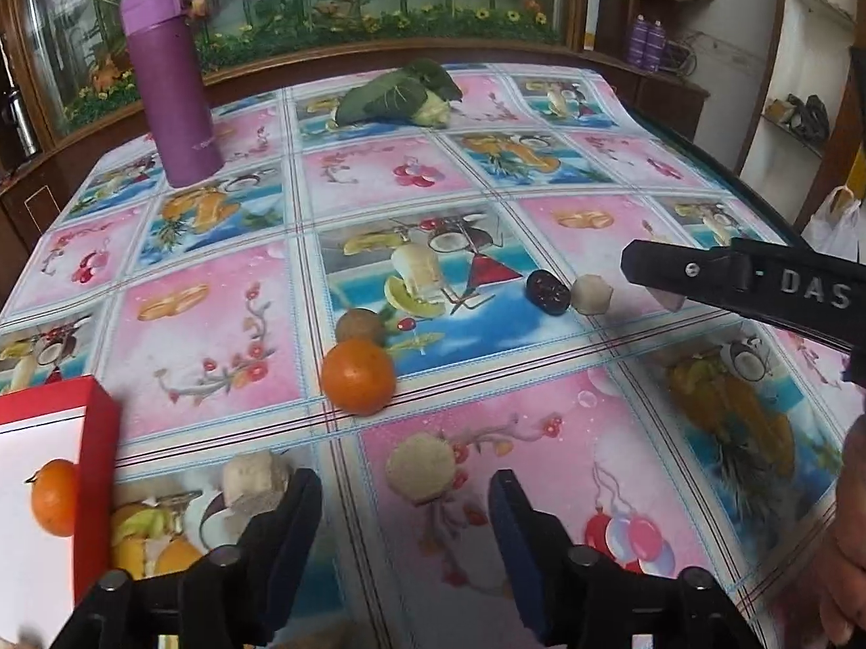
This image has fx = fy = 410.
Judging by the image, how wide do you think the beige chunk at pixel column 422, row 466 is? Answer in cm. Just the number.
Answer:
3
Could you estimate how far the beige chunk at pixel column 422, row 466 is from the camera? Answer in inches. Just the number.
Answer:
6
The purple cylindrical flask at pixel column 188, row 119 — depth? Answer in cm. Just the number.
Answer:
29
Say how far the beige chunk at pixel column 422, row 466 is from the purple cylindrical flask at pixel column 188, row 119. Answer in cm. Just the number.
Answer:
37
